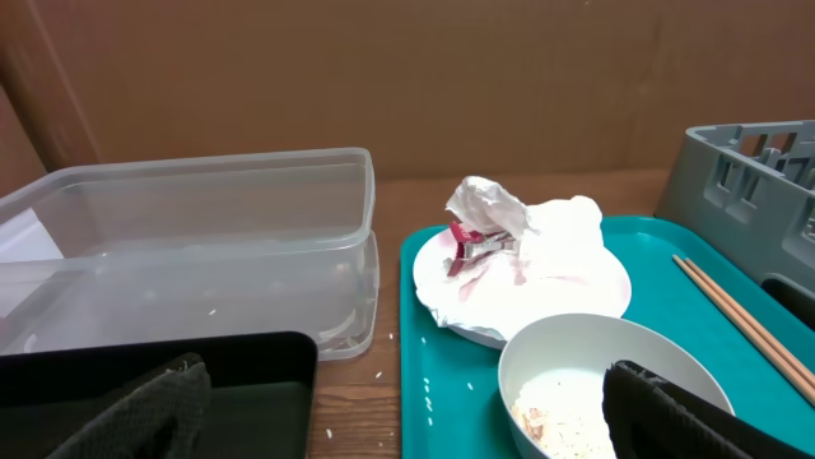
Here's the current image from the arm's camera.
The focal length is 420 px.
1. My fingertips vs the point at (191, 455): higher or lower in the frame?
In the frame, the fingertips appear higher than the point at (191, 455).
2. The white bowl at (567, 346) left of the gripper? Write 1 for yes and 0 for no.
0
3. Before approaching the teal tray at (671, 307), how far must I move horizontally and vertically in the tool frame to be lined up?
To center the teal tray at (671, 307) on the tool axis, the gripper moves 22.6 cm to the right and 14.2 cm down.
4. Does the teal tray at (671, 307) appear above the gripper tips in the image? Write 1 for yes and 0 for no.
1.
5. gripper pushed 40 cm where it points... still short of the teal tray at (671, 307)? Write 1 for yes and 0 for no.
0
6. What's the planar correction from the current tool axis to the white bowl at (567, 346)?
The sideways and vertical offset from the gripper's axis to the white bowl at (567, 346) is 10.7 cm to the right and 11.9 cm down.
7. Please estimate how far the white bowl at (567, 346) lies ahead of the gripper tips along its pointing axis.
Ignoring sideways offset, the white bowl at (567, 346) is ahead of the fingertips along the gripper's pointing direction by 14.4 cm.
